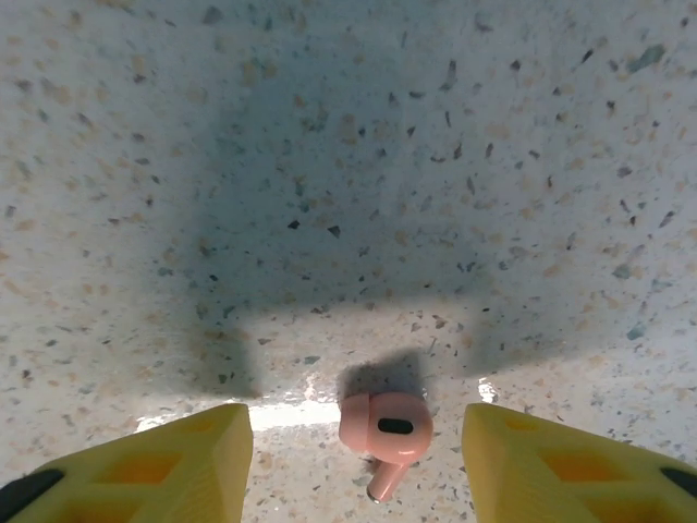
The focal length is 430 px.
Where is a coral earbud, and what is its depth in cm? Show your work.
Location: (388, 425)
Endpoints: (362, 451), (430, 417)
Apparent size = √((430 - 362)² + (451 - 417)²) = 76 px
Physical size ≈ 1.7 cm
Depth = focal length · physical size / apparent size = 430 · 1.7 / 76 = 9.6 cm
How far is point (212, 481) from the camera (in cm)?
7.1
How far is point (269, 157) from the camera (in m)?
0.08
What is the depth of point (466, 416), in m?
0.09
